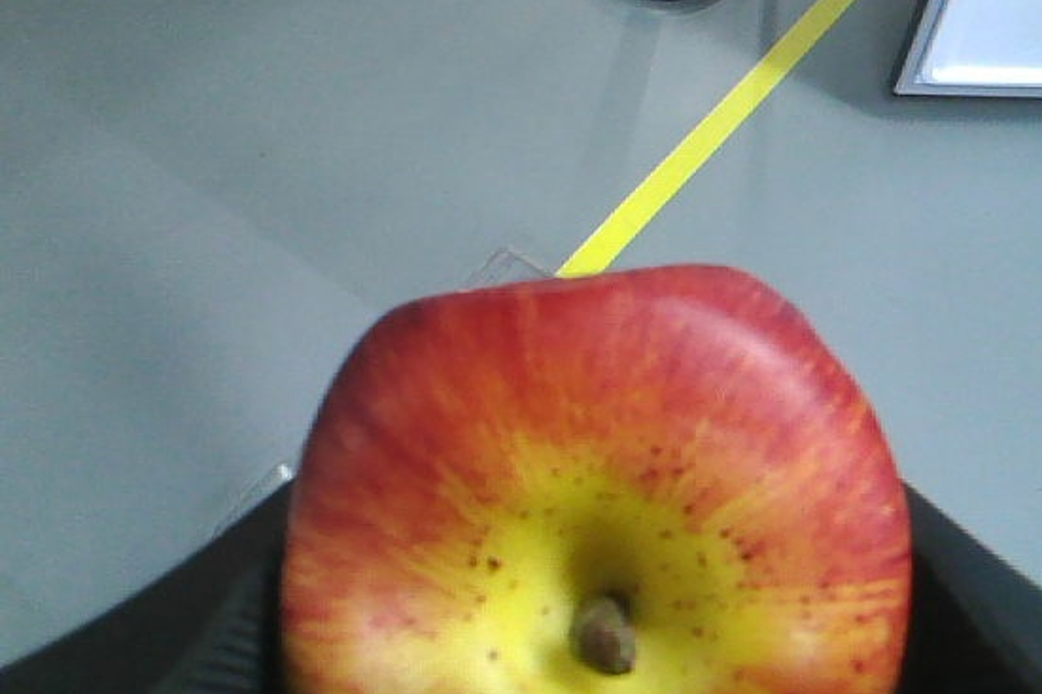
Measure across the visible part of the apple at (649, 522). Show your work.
Physical size ≈ 6.3 cm
Edges: (288, 522), (906, 522)
Apparent size = 906 − 288 = 618 px
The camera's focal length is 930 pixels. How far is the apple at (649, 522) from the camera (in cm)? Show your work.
Distance = focal length × physical size ÷ apparent size = 930 × 6.3 ÷ 618 = 9.5 cm
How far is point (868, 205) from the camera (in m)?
1.48
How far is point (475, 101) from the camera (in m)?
1.62
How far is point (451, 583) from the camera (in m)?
0.09
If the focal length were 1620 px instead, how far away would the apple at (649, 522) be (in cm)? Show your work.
Distance = focal length × physical size ÷ apparent size = 1620 × 6.3 ÷ 618 = 16.5 cm
